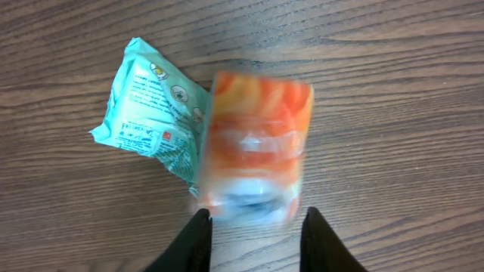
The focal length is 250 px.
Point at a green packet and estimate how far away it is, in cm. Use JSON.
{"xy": [152, 125], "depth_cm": 16.7}
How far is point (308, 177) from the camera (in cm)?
21.0
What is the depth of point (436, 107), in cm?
19.9
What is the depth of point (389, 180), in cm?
21.3
